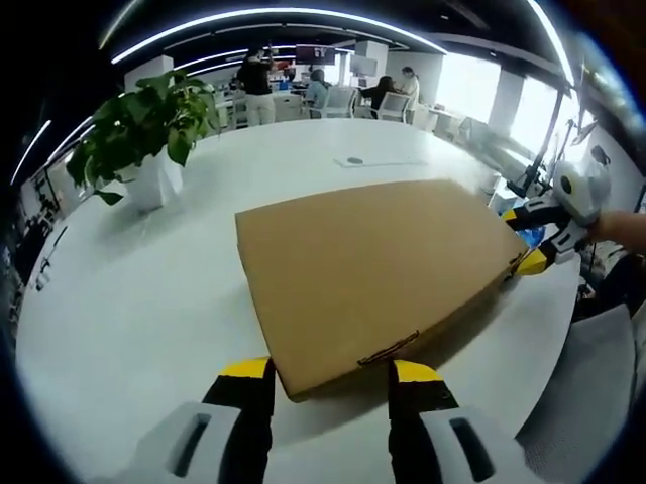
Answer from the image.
Measure the straight-line distance from the spot at column 455, row 361 to the spot at column 297, row 109. Answer: The real-world distance between the spot at column 455, row 361 and the spot at column 297, row 109 is approximately 122.9 inches.
Estimate depth: the spot at column 297, row 109. Answer: The image puts the spot at column 297, row 109 at a depth of 90.9 inches.
I'm checking: the spot at column 381, row 285 further than 3 inches from the camera? Reply YES or NO. Answer: YES
Which one is deeper in the image, the spot at column 279, row 282 or the spot at column 455, row 361? Answer: Depth comparison of the spot at column 455, row 361 and the spot at column 279, row 282: the farther is the spot at column 455, row 361.
